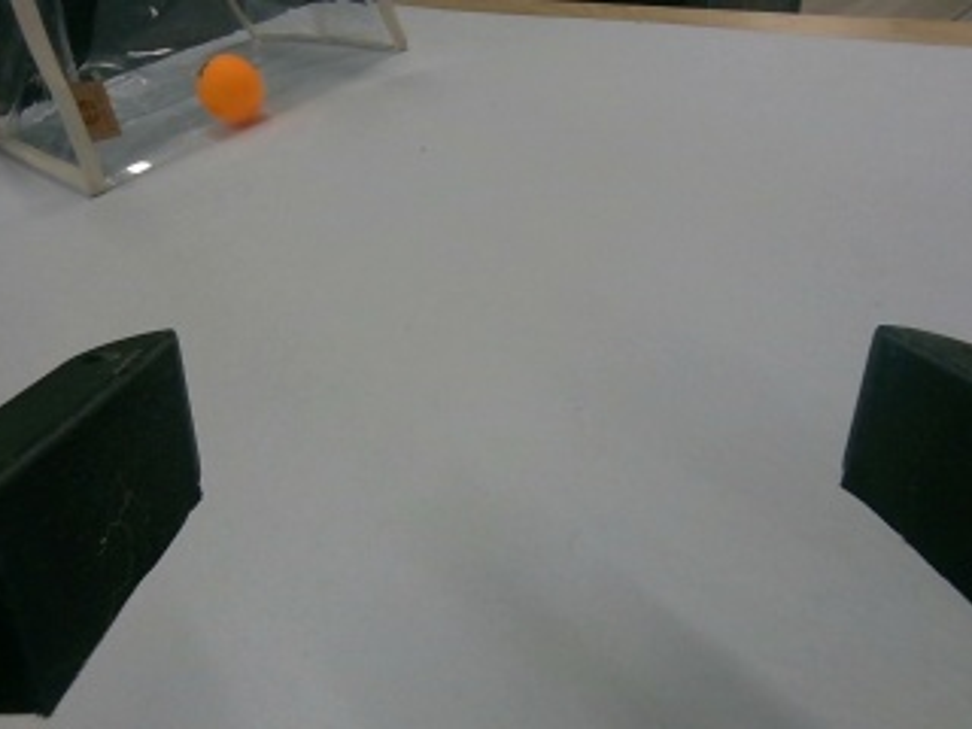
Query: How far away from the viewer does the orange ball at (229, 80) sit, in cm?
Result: Estimated at 40.6 cm.
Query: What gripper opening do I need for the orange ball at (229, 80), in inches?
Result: Roughly 1.5 in.
